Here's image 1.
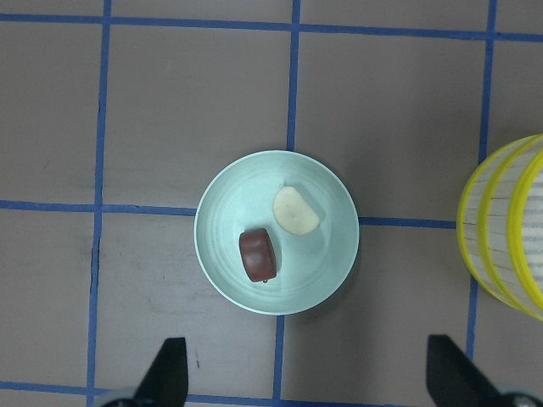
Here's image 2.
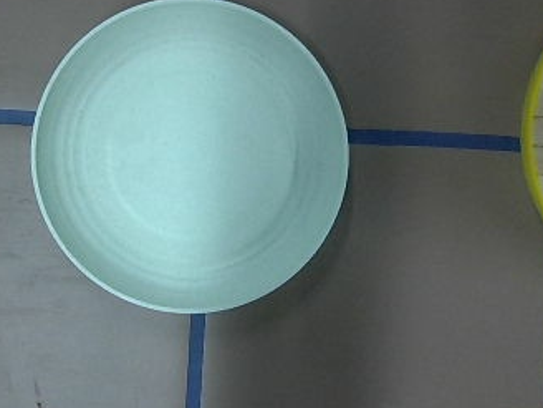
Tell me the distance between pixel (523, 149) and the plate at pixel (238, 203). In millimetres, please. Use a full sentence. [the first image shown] The straight-line distance between pixel (523, 149) and the plate at pixel (238, 203) is 322 mm.
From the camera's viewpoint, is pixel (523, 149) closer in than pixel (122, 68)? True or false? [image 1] true
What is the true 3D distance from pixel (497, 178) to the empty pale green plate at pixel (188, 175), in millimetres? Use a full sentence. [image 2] As the crow flies, pixel (497, 178) to the empty pale green plate at pixel (188, 175) is 206 mm.
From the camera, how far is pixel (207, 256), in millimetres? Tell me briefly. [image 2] From the lens, pixel (207, 256) is about 511 mm away.
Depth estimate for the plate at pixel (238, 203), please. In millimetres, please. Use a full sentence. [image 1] In camera coordinates, the plate at pixel (238, 203) has a depth of 500 mm.
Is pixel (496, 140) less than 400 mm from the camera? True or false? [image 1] false
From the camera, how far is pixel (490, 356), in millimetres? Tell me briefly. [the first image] Along the camera's viewing axis, pixel (490, 356) is 498 mm out.
